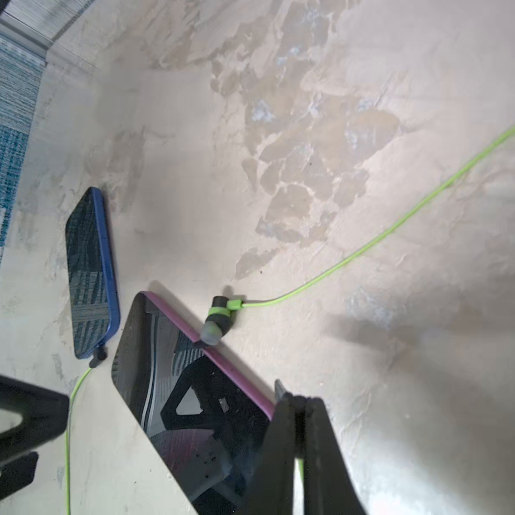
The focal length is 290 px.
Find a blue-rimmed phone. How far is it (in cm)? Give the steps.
Position in the image: (93, 294)
Endpoints: (85, 192), (99, 362)
Apparent size = √((99 - 85)² + (362 - 192)²) = 171 px
Actual size ≈ 16.1 cm
Depth = focal length · actual size / apparent size = 290 · 16.1 / 171 = 27.3 cm
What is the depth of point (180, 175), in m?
0.228
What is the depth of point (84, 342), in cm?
26.3
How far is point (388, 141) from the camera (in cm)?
13.6
